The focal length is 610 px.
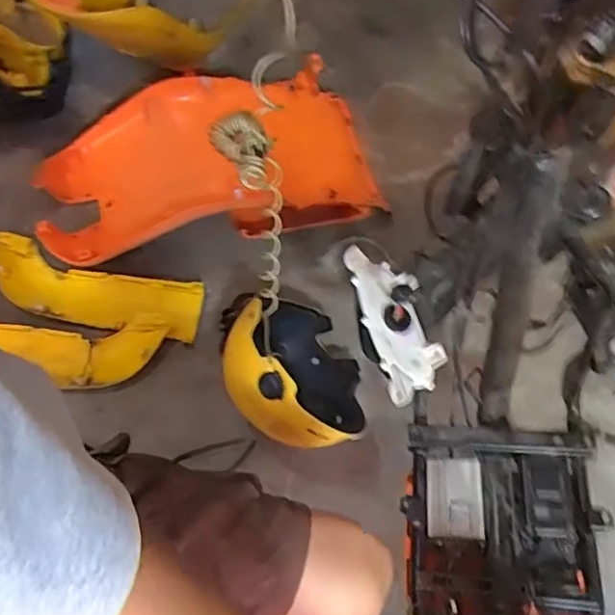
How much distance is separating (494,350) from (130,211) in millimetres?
714

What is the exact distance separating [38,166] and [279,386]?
2.082ft

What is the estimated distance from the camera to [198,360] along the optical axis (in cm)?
99.7

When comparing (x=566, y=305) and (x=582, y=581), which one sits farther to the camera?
(x=566, y=305)

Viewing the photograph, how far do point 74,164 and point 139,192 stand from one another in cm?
12.2

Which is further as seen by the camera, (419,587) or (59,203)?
(59,203)

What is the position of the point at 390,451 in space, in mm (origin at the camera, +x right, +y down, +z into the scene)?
(142, 245, 1028)

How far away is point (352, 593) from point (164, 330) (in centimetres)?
61.1

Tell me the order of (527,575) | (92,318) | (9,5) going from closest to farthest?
(527,575)
(92,318)
(9,5)

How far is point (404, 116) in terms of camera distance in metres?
1.347

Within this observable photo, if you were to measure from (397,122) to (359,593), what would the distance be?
3.554 ft

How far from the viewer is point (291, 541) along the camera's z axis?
20.73 inches

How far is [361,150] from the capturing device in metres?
1.275

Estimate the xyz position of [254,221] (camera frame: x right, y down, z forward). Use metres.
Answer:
(-0.090, -0.147, 1.039)

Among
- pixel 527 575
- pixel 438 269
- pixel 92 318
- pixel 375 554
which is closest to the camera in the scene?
pixel 375 554

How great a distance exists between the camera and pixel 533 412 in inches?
41.26

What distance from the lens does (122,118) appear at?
1056mm

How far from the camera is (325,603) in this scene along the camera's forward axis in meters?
0.513

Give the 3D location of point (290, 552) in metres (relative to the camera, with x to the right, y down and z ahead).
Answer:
(-0.015, 0.212, 0.520)

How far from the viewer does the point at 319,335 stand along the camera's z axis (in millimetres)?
1030

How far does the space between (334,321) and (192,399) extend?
0.934 ft

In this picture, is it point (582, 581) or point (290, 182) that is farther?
point (290, 182)

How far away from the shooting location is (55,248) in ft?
3.395
